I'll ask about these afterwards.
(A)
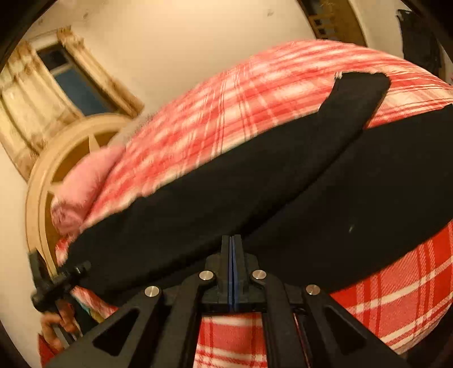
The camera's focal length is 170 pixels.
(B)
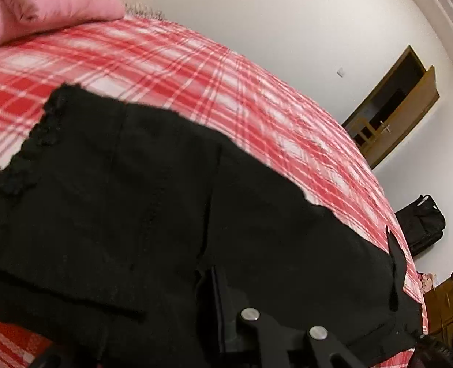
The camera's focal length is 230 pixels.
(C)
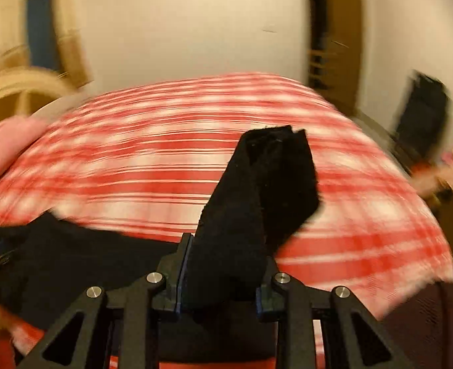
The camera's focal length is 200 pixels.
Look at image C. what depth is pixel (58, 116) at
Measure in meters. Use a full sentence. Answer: Looking through the camera, pixel (58, 116) is about 0.855 m away.
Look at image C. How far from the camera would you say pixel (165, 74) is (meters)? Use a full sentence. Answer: The distance between the lens and pixel (165, 74) is 1.748 m.
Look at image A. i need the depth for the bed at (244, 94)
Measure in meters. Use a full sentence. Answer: Seen from the camera, the bed at (244, 94) lies at a depth of 0.354 m.
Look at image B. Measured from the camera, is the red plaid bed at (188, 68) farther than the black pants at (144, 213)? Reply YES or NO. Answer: YES
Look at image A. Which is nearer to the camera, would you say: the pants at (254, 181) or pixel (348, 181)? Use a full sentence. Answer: Measured from the camera, the closer of the pants at (254, 181) and pixel (348, 181) is pixel (348, 181).
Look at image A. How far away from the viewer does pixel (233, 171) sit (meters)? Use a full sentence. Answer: Relative to the camera, pixel (233, 171) sits at a depth of 0.202 m.
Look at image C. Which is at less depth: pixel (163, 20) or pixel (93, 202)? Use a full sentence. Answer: Between pixel (163, 20) and pixel (93, 202), the one more in the foreground is pixel (93, 202).
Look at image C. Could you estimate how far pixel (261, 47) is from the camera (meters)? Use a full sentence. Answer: The camera is separated from pixel (261, 47) by 1.823 m.
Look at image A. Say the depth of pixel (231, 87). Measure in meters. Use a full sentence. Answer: From the lens, pixel (231, 87) is about 0.466 m away.
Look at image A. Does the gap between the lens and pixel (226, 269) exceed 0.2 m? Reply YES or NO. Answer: NO
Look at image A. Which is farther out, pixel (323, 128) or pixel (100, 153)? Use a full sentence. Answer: Of pixel (323, 128) and pixel (100, 153), the more remote from the camera is pixel (100, 153).
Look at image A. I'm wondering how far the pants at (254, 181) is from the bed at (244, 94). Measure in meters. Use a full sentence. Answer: A straight line from the bed at (244, 94) to the pants at (254, 181) would be 0.280 m long.
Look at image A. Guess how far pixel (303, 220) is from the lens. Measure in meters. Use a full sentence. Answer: Pixel (303, 220) lies at roughly 0.126 m from the camera.
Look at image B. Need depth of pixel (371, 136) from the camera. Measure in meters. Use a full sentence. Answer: In camera coordinates, pixel (371, 136) has a depth of 2.157 m.
